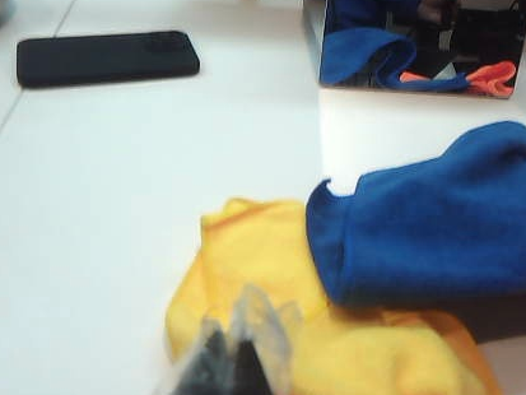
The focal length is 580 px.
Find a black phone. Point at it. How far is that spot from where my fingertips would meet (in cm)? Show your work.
Where the fingertips would meet: at (228, 357), depth ~ 9.5 cm
Black phone: at (60, 60), depth ~ 53.7 cm
Forward = object depth - fingertip depth = 53.7 - 9.5 = 44.2 cm
Right of the fingertips ~ -19.8 cm
Down from the fingertips ~ -9.8 cm
Straight-line distance = sqrt(forward**2 + right**2 + down**2) = sqrt(44.2**2 + (-19.8)**2 + (-9.8)**2) = 49.4 cm
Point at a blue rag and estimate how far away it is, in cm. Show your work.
Pixel: (496, 232)
Opposite edges: (438, 156), (500, 337)
Size in pixels = sqrt((500 - 438)**2 + (337 - 156)**2) = 191 px
Actual size ~ 11.3 cm
Distance = focal length * actual size / size in pixels = 580 * 11.3 / 191 = 34.3 cm
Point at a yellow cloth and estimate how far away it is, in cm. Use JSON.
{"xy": [373, 368], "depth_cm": 26.2}
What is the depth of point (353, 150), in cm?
48.4
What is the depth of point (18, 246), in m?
0.37
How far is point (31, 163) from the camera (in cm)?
43.2
